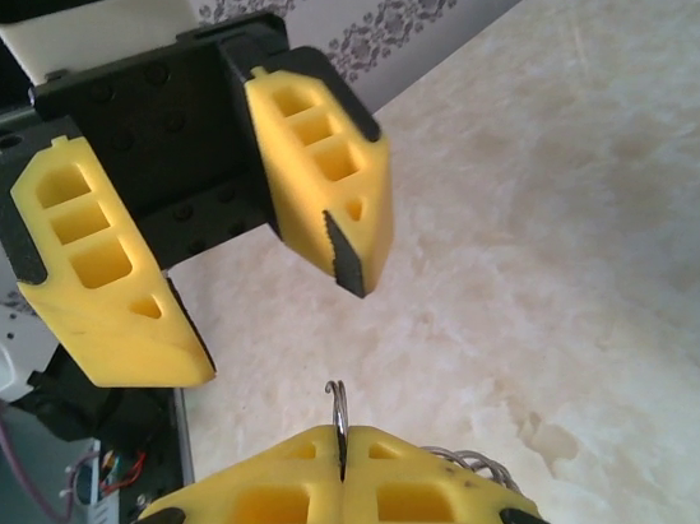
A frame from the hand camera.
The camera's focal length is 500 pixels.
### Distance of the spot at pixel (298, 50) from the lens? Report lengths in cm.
14.3 centimeters.

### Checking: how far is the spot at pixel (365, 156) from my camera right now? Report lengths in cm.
12.6 centimeters.

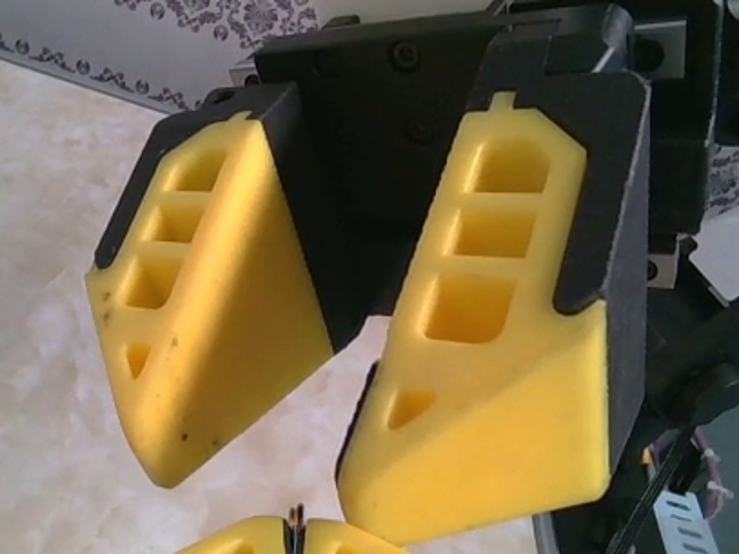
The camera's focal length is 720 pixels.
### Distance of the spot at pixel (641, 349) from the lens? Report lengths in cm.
11.8 centimeters.

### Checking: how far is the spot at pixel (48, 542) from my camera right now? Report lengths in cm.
31.5 centimeters.

